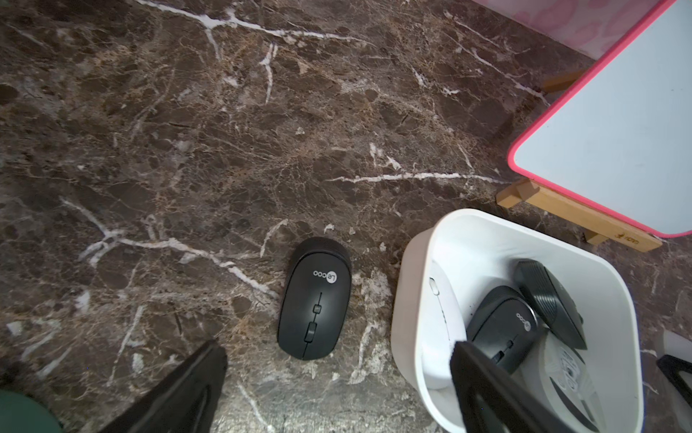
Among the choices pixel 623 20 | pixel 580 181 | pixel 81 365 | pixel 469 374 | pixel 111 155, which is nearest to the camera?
pixel 469 374

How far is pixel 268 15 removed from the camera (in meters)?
0.277

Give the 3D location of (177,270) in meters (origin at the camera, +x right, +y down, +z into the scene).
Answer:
(-0.135, 0.043, 0.204)

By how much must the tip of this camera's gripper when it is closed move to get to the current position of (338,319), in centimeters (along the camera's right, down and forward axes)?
(0.0, 3.2, 11.1)

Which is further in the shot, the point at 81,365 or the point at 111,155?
the point at 111,155

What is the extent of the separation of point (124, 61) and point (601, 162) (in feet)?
1.472

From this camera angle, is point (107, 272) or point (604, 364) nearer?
point (107, 272)

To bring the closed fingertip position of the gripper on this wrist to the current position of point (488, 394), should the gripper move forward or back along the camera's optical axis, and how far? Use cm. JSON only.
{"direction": "back", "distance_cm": 2.1}

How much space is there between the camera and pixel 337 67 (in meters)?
0.288

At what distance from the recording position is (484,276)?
0.283m

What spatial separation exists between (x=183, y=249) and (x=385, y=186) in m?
0.205

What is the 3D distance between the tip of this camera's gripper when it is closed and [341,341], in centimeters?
14.5

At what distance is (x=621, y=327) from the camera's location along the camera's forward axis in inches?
9.57

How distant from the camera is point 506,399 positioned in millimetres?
67

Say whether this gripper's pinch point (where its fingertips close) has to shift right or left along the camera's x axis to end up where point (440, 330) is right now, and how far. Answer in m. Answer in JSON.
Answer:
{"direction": "right", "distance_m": 0.092}

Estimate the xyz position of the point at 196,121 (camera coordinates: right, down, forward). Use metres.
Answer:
(-0.136, -0.085, 0.233)

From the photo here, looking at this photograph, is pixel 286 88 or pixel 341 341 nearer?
pixel 341 341

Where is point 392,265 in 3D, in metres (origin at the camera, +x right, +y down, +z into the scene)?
(0.057, 0.049, 0.256)

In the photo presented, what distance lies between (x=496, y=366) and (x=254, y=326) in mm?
187

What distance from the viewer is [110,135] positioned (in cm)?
21.1

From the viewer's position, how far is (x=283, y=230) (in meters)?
0.234

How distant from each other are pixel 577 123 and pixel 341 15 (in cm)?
27.6

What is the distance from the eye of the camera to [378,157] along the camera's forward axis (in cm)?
27.8

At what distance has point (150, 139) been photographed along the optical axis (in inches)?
8.62

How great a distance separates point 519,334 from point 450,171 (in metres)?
0.177

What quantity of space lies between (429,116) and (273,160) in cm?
20.5

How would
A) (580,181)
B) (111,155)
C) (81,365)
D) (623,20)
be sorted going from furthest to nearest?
(623,20) → (580,181) → (111,155) → (81,365)
